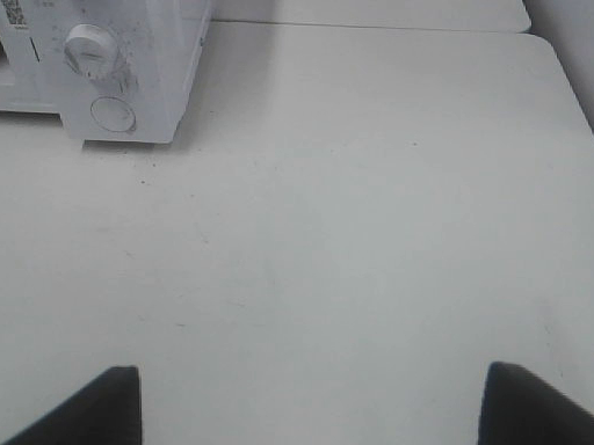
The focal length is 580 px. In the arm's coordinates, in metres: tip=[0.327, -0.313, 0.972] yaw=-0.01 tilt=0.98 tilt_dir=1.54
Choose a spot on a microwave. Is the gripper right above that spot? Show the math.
Microwave: pixel (107, 64)
Going straight down, the gripper lands: below the image
Offset right in the image ≈ -0.140 m
Offset up in the image ≈ 0.328 m
Image right, in the arm's axes = (cos(yaw), sin(yaw)) = (cos(-0.01), sin(-0.01)) = (1.000, -0.010)
Image up, in the arm's axes = (-sin(yaw), cos(yaw)) = (0.010, 1.000)
Move = offset right × image right + offset up × image up = -0.140 × (1.000, -0.010) + 0.328 × (0.010, 1.000) = (-0.137, 0.329) m
Goal = tip + move = (0.327, -0.313) + (-0.137, 0.329) = (0.190, 0.016) m
Length of the move = √((-0.137)² + 0.329²) = 0.356 m
Lined up (within 0.02 m)? 0.356 ≥ 0.02, so no
